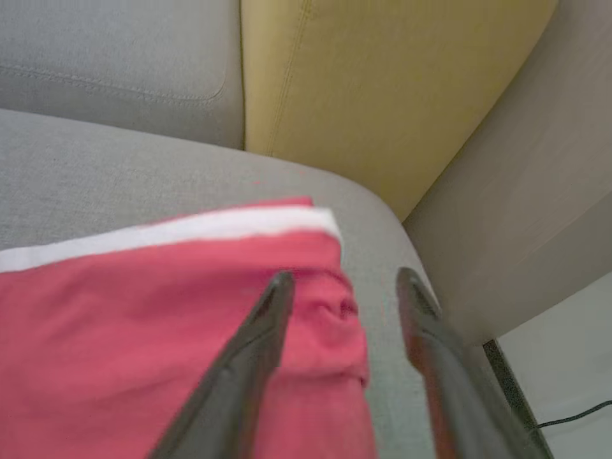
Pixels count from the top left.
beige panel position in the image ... <570, 160>
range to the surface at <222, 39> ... 58.6 cm
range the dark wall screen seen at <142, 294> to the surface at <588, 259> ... not visible
